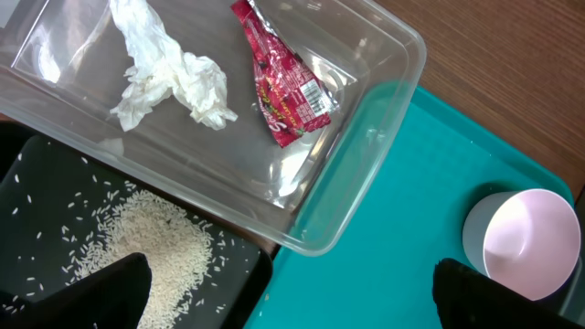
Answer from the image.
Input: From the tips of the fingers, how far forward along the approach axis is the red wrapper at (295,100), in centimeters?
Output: about 21.1 cm
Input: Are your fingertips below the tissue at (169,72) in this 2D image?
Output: yes
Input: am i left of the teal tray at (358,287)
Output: yes
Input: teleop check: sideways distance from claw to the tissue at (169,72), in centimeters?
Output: 10.1 cm to the left
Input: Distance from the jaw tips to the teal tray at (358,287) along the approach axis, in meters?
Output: about 0.170 m
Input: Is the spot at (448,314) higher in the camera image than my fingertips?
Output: no
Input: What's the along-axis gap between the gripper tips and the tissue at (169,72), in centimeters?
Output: about 18.0 cm
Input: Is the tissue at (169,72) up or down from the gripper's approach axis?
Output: up
